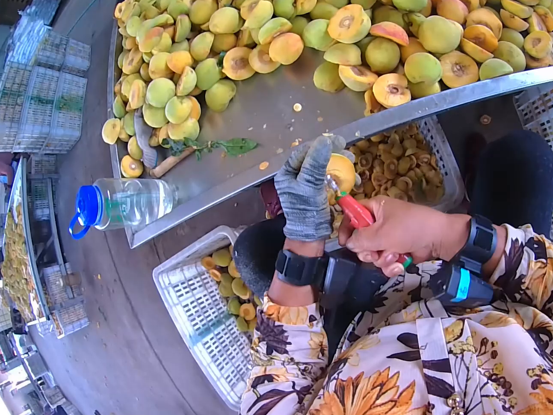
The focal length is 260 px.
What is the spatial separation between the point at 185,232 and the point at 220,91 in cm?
71.8

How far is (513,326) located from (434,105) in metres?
0.292

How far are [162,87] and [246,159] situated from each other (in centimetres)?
22.7

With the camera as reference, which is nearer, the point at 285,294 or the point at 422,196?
the point at 285,294

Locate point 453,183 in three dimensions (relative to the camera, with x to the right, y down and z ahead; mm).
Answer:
(331, -52, 415)

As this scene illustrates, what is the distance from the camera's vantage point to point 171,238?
1068mm

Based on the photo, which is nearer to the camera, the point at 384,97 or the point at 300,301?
the point at 300,301

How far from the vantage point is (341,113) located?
0.397 meters

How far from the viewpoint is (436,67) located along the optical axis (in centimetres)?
28.8

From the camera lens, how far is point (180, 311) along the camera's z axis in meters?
0.762

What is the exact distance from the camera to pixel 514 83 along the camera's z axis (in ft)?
0.774

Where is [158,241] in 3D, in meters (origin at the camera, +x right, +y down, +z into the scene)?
(-0.539, 0.143, 1.104)

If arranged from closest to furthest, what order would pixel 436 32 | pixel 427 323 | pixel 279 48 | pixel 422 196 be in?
pixel 427 323
pixel 436 32
pixel 279 48
pixel 422 196

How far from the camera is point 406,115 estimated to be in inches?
12.27

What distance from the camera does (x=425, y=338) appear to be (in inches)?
7.22

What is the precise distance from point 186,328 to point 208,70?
2.362ft

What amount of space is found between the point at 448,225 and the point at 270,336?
0.773 feet

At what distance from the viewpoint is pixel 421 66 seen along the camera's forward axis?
29.7cm

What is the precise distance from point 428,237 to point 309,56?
0.387 meters

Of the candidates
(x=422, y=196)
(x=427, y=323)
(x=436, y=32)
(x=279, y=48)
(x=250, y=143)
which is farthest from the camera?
(x=422, y=196)

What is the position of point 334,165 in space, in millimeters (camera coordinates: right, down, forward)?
(62, -47, 282)

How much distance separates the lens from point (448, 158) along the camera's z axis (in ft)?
1.359

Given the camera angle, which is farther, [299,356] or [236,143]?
[236,143]
